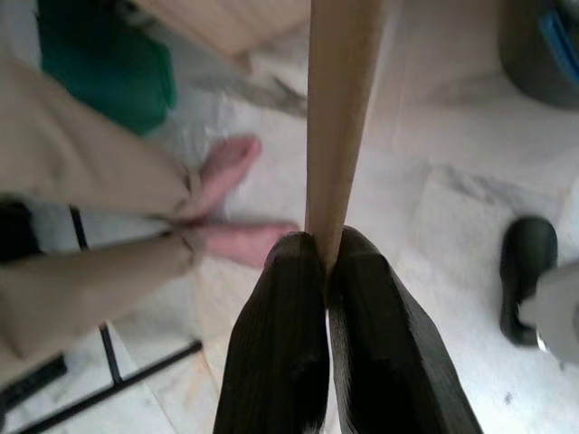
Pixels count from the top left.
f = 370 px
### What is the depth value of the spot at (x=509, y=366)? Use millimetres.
Its depth is about 561 mm.

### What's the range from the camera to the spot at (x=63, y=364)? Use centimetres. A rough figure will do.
Around 98 cm.

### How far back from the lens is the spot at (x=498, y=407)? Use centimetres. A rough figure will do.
57 cm or so.

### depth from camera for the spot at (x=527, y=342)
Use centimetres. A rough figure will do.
Roughly 55 cm.

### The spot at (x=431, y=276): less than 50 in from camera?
yep

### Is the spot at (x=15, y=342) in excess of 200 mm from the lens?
yep

